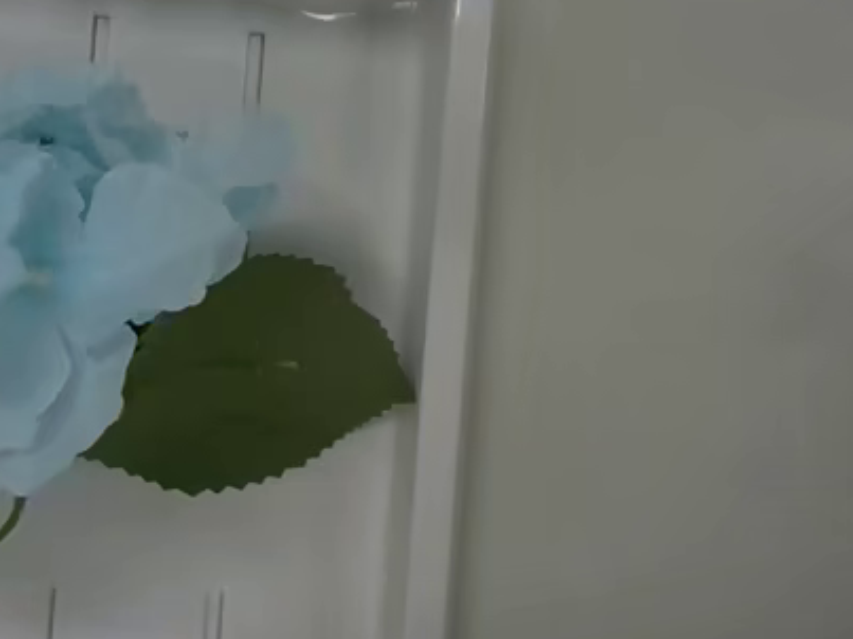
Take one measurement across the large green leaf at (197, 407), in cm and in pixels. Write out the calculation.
Physical span ~ 9.3 cm
Edge pixels: (105, 462), (363, 309)
Apparent span = sqrt((363 - 105)**2 + (462 - 309)**2) = 300 px
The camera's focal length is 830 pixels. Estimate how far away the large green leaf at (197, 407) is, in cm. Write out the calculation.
Distance from the camera = focal length * physical span / apparent span = 830 * 9.3 / 300 = 25.7 cm
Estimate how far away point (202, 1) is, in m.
0.27
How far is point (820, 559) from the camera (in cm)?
30.7
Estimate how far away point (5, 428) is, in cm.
14.9
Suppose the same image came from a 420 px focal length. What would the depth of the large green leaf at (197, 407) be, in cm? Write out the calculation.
Distance from the camera = focal length * physical span / apparent span = 420 * 9.3 / 300 = 13.0 cm
